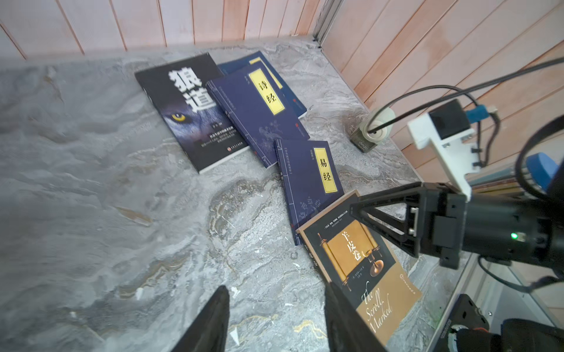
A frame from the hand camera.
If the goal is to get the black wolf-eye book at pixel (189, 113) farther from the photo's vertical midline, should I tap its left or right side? Right
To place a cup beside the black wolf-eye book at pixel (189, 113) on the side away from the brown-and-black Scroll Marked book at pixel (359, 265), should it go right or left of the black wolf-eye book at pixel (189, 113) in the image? Left
